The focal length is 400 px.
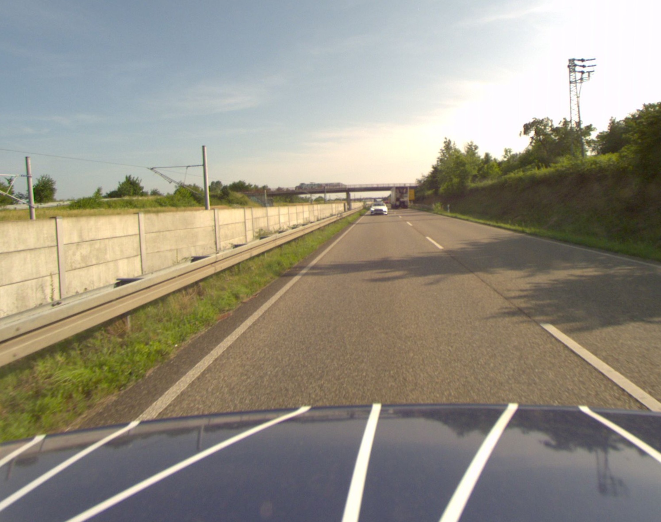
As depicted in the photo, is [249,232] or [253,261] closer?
[253,261]

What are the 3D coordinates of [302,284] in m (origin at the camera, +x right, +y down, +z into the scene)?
(-0.49, 0.44, 8.62)

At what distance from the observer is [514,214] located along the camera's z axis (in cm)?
2676

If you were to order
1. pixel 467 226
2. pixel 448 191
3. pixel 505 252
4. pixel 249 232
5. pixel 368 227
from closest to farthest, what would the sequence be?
pixel 505 252 < pixel 467 226 < pixel 368 227 < pixel 249 232 < pixel 448 191

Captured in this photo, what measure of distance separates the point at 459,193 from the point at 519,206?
2648 cm

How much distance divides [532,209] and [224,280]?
2263cm

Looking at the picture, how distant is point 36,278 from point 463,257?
14.1 m

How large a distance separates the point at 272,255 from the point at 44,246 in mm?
8768

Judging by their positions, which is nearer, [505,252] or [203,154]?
[505,252]

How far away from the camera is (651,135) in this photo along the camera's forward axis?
1350 cm

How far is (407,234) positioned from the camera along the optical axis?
1887 centimetres

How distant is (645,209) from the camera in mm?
13791

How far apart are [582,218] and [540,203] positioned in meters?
7.55

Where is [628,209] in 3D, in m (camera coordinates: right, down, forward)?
(11.98, -2.00, 14.63)

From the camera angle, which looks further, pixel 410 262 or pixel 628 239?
pixel 628 239

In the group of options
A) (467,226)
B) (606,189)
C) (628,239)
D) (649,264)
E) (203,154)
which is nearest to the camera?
(649,264)

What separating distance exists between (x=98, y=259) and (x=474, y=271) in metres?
15.6

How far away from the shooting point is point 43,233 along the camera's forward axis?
1530cm

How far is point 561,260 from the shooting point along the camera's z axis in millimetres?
9640

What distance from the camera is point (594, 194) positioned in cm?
1862

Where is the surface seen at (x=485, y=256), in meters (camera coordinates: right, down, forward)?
(4.46, -0.14, 11.05)

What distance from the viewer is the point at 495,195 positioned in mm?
37087

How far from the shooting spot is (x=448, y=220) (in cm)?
2879
